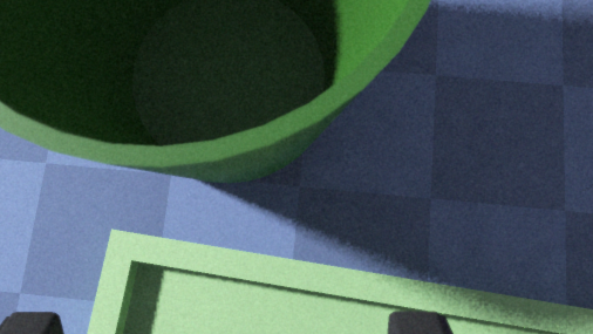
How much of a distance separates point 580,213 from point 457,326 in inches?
1.91

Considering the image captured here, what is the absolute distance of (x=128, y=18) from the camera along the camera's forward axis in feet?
0.52

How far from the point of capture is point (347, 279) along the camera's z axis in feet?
0.48

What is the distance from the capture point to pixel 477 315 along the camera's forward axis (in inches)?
5.68

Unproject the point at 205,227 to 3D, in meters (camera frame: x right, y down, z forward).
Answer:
(-0.026, 0.018, 0.159)

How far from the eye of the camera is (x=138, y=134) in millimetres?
149

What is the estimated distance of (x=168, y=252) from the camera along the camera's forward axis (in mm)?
148

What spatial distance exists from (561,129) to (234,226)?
100 mm

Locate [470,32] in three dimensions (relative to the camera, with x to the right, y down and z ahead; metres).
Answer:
(0.054, -0.042, 0.172)

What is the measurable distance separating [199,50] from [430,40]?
71mm

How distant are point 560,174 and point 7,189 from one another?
6.36 inches

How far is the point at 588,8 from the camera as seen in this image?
0.570 feet

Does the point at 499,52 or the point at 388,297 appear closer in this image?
the point at 388,297

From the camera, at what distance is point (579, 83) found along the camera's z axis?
16.8 cm

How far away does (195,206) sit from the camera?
16.1 cm
